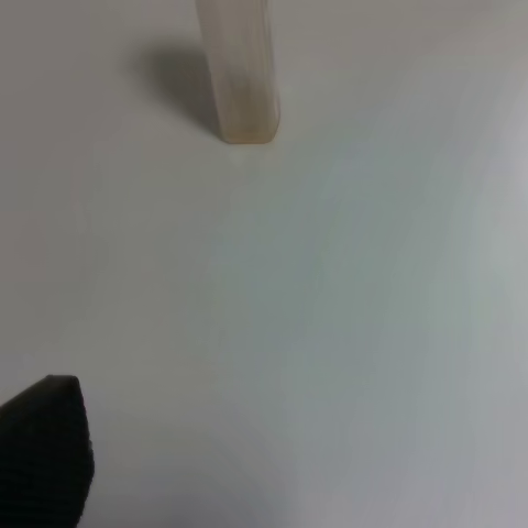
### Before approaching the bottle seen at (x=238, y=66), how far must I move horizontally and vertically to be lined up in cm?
Left 7.7 cm / up 2.9 cm

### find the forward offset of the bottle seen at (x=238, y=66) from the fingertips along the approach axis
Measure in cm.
Approx. 36.1 cm

